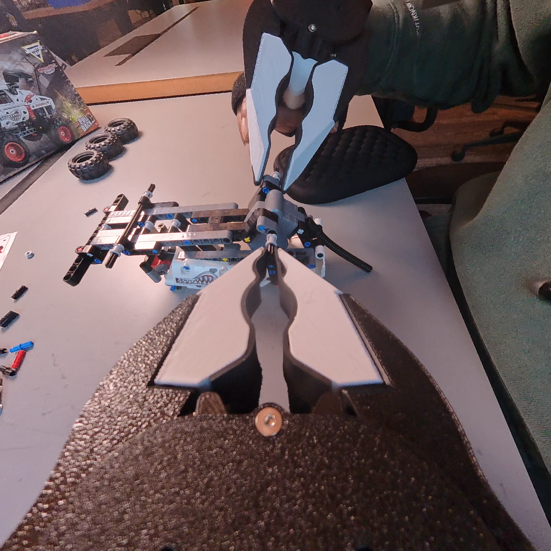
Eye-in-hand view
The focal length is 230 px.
When the surface at (487, 140) and the surface at (39, 58) are compared by distance to the camera, the closer is the surface at (39, 58).
When the surface at (13, 173) and the surface at (120, 392) are compared by distance to the camera, the closer is the surface at (120, 392).
When the surface at (54, 197) and the surface at (16, 505) are compared by distance to the camera, the closer is the surface at (16, 505).
In camera coordinates, the surface at (295, 441) has a depth of 5 cm.
As the crow flies, the surface at (487, 140) to the surface at (295, 441) is 193 cm.
As the crow flies, the surface at (120, 392) to the surface at (39, 58) is 62 cm.
